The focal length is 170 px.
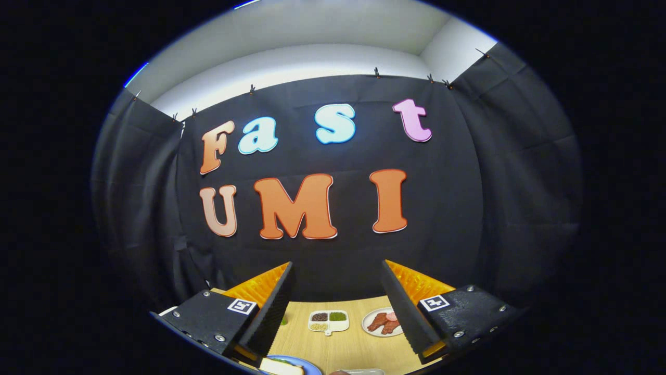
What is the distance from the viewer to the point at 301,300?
69.2 centimetres

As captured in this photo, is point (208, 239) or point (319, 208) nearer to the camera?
point (319, 208)

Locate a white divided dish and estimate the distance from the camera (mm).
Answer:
(328,321), 481 mm

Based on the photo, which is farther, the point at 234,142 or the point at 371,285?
the point at 234,142

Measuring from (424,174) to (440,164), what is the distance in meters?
0.11

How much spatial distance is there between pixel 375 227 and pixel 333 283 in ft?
1.15

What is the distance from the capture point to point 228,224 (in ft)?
2.45

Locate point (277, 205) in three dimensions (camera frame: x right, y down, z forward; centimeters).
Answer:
(-26.5, 6.0, 72.3)

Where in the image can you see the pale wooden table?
[343,349]

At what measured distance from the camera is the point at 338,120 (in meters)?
0.74

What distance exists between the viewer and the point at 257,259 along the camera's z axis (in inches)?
28.72

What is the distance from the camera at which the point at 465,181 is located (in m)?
0.66

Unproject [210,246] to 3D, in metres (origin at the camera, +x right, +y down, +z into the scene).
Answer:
(-0.800, 0.377, 0.819)

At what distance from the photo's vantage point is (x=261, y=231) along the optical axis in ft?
2.38

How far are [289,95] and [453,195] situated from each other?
1038 mm

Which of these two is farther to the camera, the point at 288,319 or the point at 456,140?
the point at 456,140

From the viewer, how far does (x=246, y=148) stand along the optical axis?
0.76 meters

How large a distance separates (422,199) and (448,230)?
22.5 centimetres

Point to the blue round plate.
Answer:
[307,365]

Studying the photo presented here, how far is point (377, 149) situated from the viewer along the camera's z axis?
712 mm
